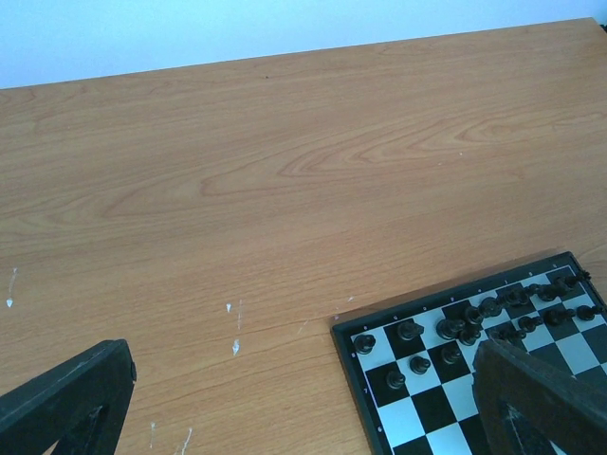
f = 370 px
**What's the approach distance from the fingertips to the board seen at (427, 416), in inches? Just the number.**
5.9

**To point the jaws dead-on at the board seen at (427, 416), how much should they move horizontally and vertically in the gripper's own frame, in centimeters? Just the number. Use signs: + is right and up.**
[+10.9, -21.0]

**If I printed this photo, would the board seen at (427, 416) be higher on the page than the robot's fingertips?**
no

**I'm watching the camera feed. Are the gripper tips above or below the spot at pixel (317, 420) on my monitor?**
above

